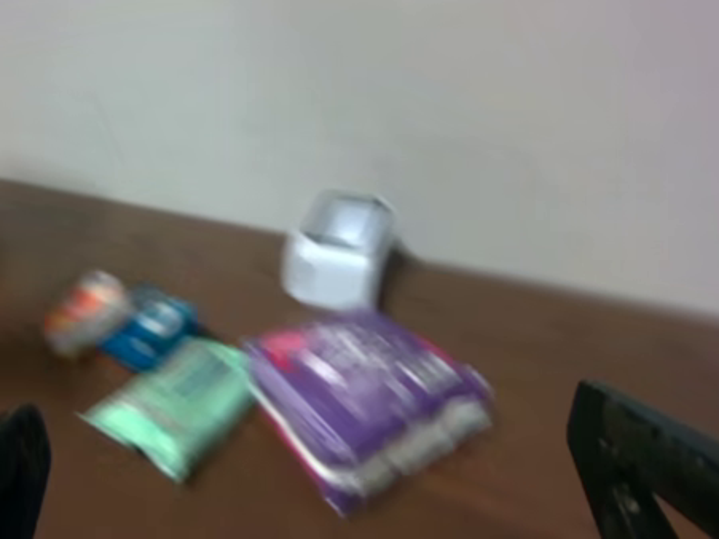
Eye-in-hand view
How far apart sideways are the gripper tips and the mint-green packet @ [177, 409], and in what direction?
0.081 m to the left
Tool tip moves 0.23 m along its heading. Still short of the purple pack @ [372, 402] afterwards?
nope
How far must I push the gripper forward so the fingertips line up with the mint-green packet @ [177, 409]?
0.201 m
Determine the left-right offset of the purple pack @ [372, 402] from the fingertips.
0.046 m to the right
